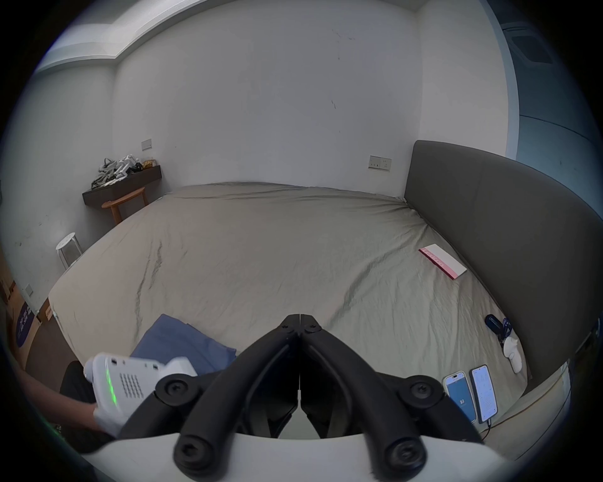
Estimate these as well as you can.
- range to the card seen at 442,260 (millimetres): 606
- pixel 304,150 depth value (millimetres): 1204
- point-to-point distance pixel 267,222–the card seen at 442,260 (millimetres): 807
